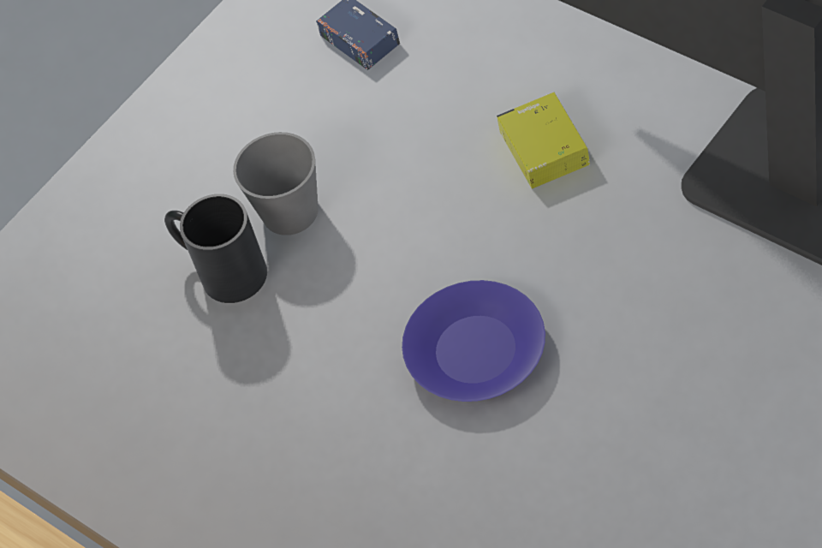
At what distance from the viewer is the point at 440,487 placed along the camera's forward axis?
206.7cm

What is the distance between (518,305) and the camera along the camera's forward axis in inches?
84.78

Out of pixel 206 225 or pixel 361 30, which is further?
pixel 361 30

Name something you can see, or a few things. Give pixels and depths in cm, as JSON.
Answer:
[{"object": "mug", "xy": [221, 247], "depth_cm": 215.4}, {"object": "cup", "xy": [279, 181], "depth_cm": 229.0}]

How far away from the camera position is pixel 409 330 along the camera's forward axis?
2.152 m

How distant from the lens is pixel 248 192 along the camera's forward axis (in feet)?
7.239

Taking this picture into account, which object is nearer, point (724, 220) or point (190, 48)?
point (724, 220)

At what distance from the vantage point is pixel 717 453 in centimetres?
204.0

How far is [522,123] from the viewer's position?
89.27 inches

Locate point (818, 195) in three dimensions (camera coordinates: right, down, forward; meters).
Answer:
(0.406, -0.078, 2.161)

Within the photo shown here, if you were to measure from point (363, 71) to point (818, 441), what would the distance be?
67.6 cm

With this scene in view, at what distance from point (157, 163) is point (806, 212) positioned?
69.8 cm

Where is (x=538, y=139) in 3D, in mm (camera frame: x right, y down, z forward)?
(132, -140, 2252)

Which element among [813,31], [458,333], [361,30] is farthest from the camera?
[361,30]

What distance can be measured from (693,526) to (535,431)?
0.184 meters

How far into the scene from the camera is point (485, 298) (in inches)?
85.37

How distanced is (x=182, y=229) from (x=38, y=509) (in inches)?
38.99

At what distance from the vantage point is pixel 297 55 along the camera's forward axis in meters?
2.413
